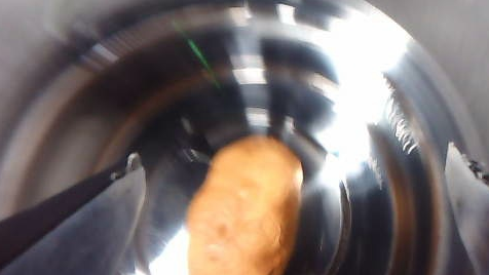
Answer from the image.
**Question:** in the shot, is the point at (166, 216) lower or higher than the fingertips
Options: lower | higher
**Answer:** lower

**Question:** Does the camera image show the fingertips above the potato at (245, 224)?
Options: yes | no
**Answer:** yes

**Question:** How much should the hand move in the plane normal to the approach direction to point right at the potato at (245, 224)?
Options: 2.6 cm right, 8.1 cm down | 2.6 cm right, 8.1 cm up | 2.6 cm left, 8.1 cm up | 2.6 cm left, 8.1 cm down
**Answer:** 2.6 cm left, 8.1 cm down

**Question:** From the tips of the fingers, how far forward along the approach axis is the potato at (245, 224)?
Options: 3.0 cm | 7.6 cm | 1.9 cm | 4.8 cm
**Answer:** 7.6 cm

